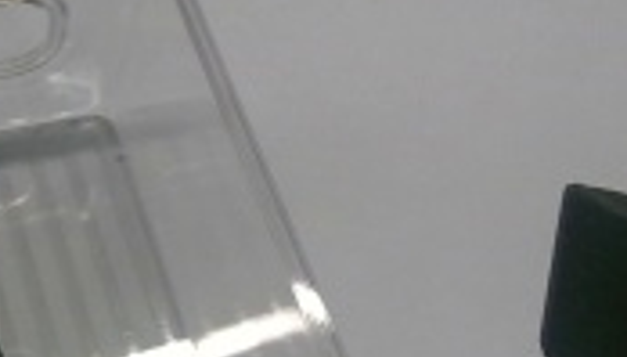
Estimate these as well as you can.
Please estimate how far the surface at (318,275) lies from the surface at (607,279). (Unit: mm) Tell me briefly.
The distance is about 147 millimetres.
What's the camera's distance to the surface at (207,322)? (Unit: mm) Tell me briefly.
219 millimetres, roughly.
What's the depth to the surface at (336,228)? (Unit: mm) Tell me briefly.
It's about 248 millimetres away.
